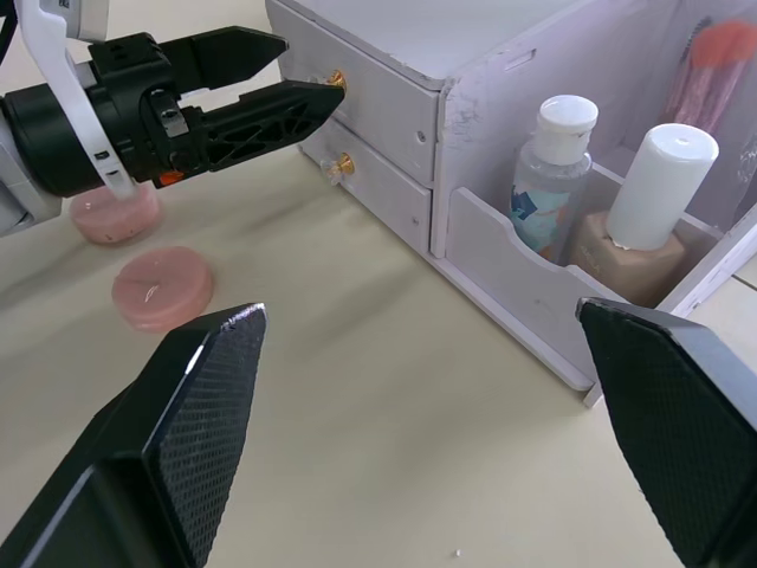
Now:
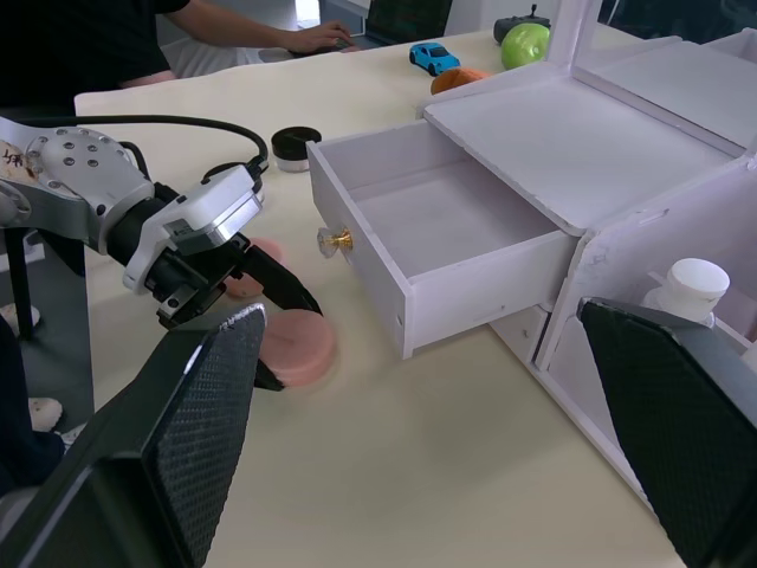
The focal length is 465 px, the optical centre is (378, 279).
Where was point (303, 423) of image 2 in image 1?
hidden
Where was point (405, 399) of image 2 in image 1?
[298, 313]
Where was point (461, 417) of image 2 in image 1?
[359, 319]
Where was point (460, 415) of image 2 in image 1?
[358, 318]
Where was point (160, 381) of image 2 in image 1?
on the gripper
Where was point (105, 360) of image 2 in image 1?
out of view
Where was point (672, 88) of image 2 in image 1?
out of view
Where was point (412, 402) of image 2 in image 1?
[305, 315]
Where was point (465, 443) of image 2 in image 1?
[365, 344]
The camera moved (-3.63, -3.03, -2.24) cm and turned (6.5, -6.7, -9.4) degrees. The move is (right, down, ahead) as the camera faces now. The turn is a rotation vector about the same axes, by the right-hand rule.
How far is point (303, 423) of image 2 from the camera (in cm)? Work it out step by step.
Match in image 1: hidden, so can't triangulate
Estimated depth ≈ 27.3 cm
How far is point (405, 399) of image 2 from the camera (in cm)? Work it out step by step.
Match in image 1: (298, 313)
Lens distortion: small
Without the rotation = (298, 313) rotated by (-6.5, 6.7, 9.4) degrees = (343, 357)
Shift in x = 343 - 405 = -62 px
Pixels from centre = 343 - 378 = -35 px
Depth = (focal length · move right - pixels from centre · move ahead) / shift = (465 · (-3.63) - (-35) · (-2.24)) / (-62) = (-1687.95 - 78.4) / (-62) = -1766.35 / (-62) = 28.5 cm
